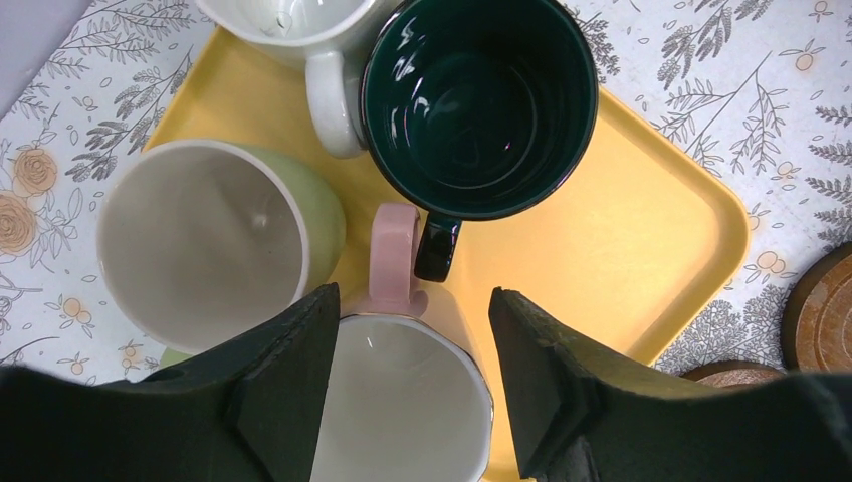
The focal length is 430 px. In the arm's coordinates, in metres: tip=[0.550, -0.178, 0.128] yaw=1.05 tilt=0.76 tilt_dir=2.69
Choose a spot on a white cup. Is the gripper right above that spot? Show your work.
White cup: at (288, 24)
Spot straight below the gripper: (427, 282)
Gap right in the picture ≈ -0.080 m
Gap up in the picture ≈ 0.128 m
Picture right, in the arm's axes = (cos(yaw), sin(yaw)) = (cos(1.05), sin(1.05)) = (0.498, 0.867)
Picture up, in the arm's axes = (-sin(yaw), cos(yaw)) = (-0.867, 0.498)
Move = gap right × picture right + gap up × picture up = -0.080 × (0.498, 0.867) + 0.128 × (-0.867, 0.498) = (-0.151, -0.006) m
Goal = tip + move = (0.550, -0.178) + (-0.151, -0.006) = (0.399, -0.184) m
Distance to move = √((-0.151)² + (-0.006)²) = 0.151 m
Lined up (within 0.02 m)? 0.151 ≥ 0.02, so no
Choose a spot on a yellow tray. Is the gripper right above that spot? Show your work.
Yellow tray: at (622, 253)
Spot straight below the gripper: (427, 282)
Gap right in the picture ≈ 0.108 m
Gap up in the picture ≈ 0.003 m
Picture right, in the arm's axes = (cos(yaw), sin(yaw)) = (cos(1.05), sin(1.05)) = (0.498, 0.867)
Picture up, in the arm's axes = (-sin(yaw), cos(yaw)) = (-0.867, 0.498)
Move = gap right × picture right + gap up × picture up = 0.108 × (0.498, 0.867) + 0.003 × (-0.867, 0.498) = (0.051, 0.095) m
Goal = tip + move = (0.550, -0.178) + (0.051, 0.095) = (0.601, -0.083) m
Distance to move = √(0.051² + 0.095²) = 0.108 m
Lined up (within 0.02 m)? 0.108 ≥ 0.02, so no
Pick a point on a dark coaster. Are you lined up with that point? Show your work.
Dark coaster: at (818, 310)
Spot straight below the gripper: (427, 282)
Gap right in the picture ≈ 0.216 m
Gap up in the picture ≈ -0.027 m
Picture right, in the arm's axes = (cos(yaw), sin(yaw)) = (cos(1.05), sin(1.05)) = (0.498, 0.867)
Picture up, in the arm's axes = (-sin(yaw), cos(yaw)) = (-0.867, 0.498)
Move = gap right × picture right + gap up × picture up = 0.216 × (0.498, 0.867) + (-0.027) × (-0.867, 0.498) = (0.131, 0.174) m
Goal = tip + move = (0.550, -0.178) + (0.131, 0.174) = (0.681, -0.004) m
Distance to move = √(0.131² + 0.174²) = 0.218 m
Lined up (within 0.02 m)? 0.218 ≥ 0.02, so no
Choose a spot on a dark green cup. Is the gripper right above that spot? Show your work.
Dark green cup: at (480, 84)
Spot straight below the gripper: (427, 282)
Gap right in the picture ≈ 0.022 m
Gap up in the picture ≈ 0.084 m
Picture right, in the arm's axes = (cos(yaw), sin(yaw)) = (cos(1.05), sin(1.05)) = (0.498, 0.867)
Picture up, in the arm's axes = (-sin(yaw), cos(yaw)) = (-0.867, 0.498)
Move = gap right × picture right + gap up × picture up = 0.022 × (0.498, 0.867) + 0.084 × (-0.867, 0.498) = (-0.062, 0.061) m
Goal = tip + move = (0.550, -0.178) + (-0.062, 0.061) = (0.488, -0.117) m
Distance to move = √((-0.062)² + 0.061²) = 0.087 m
Lined up (within 0.02 m)? 0.087 ≥ 0.02, so no
